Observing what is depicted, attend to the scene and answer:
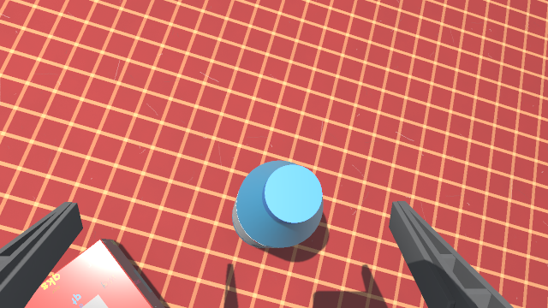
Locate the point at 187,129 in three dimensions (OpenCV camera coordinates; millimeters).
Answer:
(-76, -22, 342)

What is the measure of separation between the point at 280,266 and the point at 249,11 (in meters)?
0.241

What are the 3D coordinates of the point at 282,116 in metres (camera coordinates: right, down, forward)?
(0.008, -0.034, 0.357)

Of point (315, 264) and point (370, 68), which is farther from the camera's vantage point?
point (370, 68)

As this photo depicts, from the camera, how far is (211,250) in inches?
12.60

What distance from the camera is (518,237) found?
1.182 ft

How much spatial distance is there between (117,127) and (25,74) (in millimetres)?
92

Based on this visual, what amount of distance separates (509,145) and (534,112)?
0.161 feet

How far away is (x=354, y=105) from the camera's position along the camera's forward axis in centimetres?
36.9

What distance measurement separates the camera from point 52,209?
0.311m

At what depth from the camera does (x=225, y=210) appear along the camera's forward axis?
33.0 centimetres

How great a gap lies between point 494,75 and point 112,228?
1.294ft

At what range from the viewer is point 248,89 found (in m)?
0.359

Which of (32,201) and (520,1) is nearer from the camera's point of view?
(32,201)

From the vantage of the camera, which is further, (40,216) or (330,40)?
(330,40)

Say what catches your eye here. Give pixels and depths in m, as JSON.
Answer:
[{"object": "bottle", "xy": [282, 202], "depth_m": 0.196}]

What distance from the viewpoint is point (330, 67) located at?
0.376 m

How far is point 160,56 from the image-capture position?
35.5 cm
